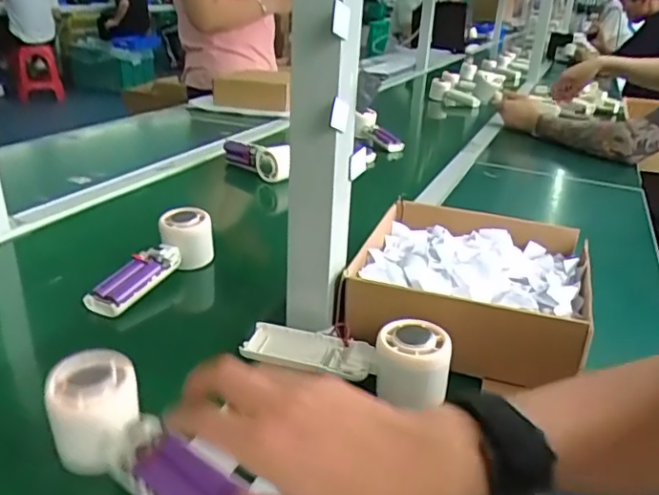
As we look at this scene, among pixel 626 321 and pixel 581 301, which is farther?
pixel 626 321

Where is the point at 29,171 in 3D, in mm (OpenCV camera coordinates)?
(-605, -153, 1127)

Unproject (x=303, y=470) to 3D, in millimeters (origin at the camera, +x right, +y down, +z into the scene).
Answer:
(-12, 105, 264)

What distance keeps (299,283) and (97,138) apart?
86.4 cm

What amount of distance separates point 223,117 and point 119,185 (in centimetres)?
53.2

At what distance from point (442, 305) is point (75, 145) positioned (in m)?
0.957

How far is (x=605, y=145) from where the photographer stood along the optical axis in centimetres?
115.7

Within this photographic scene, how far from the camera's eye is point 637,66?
1.591 meters

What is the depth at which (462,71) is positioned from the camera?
2.001m

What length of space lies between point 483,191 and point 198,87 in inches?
40.54

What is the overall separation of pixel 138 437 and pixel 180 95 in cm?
241.6

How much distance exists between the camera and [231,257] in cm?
144.2

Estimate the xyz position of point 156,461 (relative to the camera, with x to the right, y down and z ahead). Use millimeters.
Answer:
(-107, 131, 344)

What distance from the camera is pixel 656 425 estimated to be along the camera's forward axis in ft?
1.034

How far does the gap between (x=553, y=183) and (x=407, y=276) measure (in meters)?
0.673

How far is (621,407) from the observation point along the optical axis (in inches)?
12.21

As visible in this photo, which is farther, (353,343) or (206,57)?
(206,57)

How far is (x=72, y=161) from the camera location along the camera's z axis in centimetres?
115.0

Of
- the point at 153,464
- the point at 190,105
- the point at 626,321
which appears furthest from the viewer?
the point at 190,105

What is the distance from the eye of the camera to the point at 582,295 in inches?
19.97

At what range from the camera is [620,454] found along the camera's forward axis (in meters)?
0.308

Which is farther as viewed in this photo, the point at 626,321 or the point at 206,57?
the point at 206,57

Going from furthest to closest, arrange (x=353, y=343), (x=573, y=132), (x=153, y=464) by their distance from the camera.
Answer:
(x=573, y=132), (x=353, y=343), (x=153, y=464)
